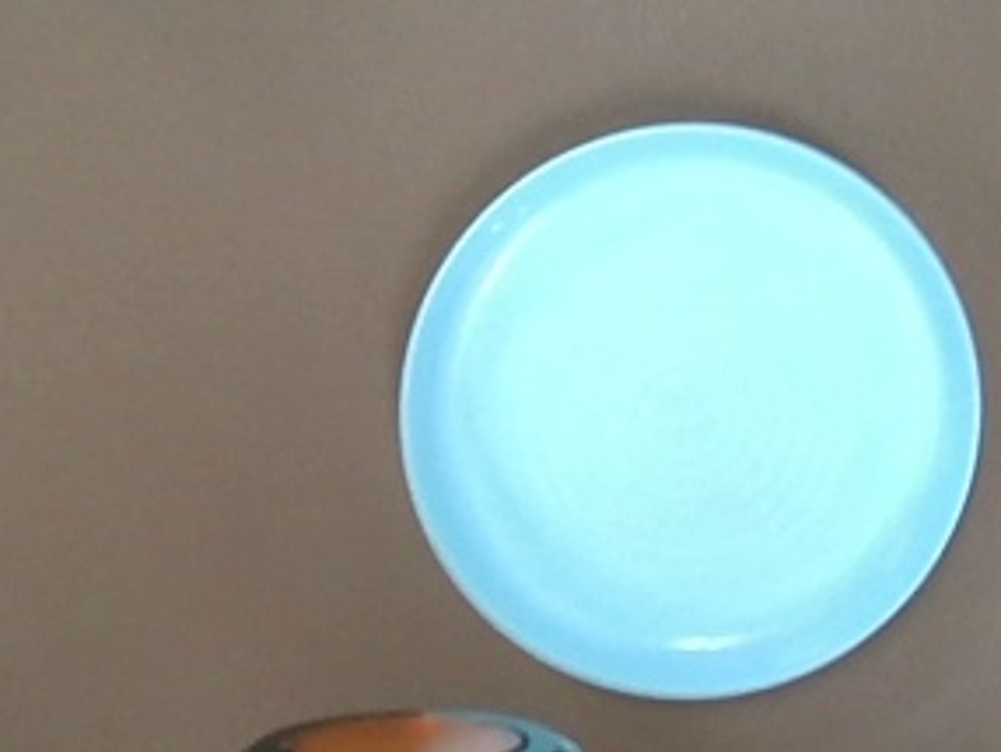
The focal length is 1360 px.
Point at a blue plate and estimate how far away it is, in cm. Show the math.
Location: (691, 396)
Opposite edges: (400, 410), (978, 410)
Apparent span = 978 - 400 = 578 px
Actual span ≈ 18.6 cm
Distance = focal length · actual span / apparent span = 1360 · 18.6 / 578 = 43.8 cm
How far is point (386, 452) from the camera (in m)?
0.480
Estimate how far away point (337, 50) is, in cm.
44.9
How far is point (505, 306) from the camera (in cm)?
45.4
